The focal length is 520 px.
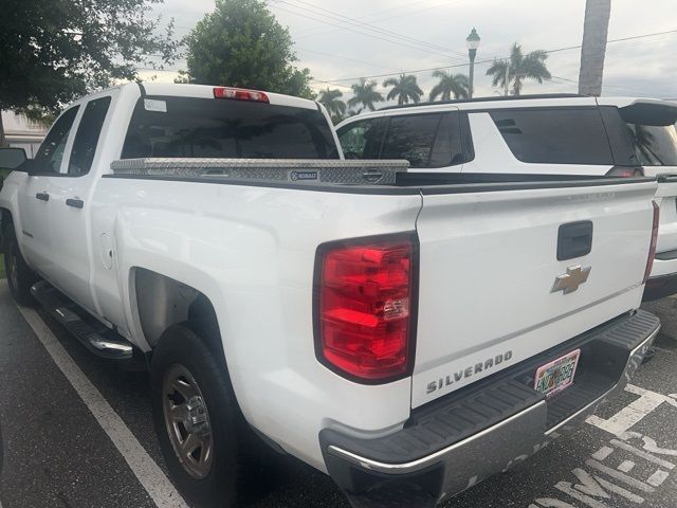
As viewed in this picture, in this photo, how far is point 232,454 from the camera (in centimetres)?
204

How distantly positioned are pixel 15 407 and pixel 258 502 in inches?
80.5

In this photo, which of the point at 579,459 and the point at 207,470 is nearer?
the point at 207,470

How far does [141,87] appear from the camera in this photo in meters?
3.27

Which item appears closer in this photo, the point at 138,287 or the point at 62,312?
the point at 138,287

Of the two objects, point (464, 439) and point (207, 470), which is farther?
point (207, 470)

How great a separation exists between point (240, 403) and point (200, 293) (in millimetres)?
504

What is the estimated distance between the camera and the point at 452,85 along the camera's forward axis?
45875 millimetres

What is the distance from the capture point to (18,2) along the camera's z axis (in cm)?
889

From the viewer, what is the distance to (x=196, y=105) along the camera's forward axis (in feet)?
11.2

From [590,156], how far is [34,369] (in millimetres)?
4750

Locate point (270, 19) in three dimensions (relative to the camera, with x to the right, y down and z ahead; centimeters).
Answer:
(-265, -908, 2011)

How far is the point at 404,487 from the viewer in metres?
1.67

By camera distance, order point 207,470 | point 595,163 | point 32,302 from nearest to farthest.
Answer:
point 207,470 < point 595,163 < point 32,302

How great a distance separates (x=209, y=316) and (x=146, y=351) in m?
0.88

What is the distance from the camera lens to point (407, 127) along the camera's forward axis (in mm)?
5855

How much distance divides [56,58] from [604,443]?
11810 millimetres

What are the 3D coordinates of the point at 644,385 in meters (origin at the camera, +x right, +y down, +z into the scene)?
(2.24, 0.96, 3.80)

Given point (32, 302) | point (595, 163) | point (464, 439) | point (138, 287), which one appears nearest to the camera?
point (464, 439)

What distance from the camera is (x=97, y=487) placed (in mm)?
2537

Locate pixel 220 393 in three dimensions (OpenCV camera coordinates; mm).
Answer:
(-462, 545, 2031)

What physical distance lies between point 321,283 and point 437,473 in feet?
2.26

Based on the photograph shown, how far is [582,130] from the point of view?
445cm
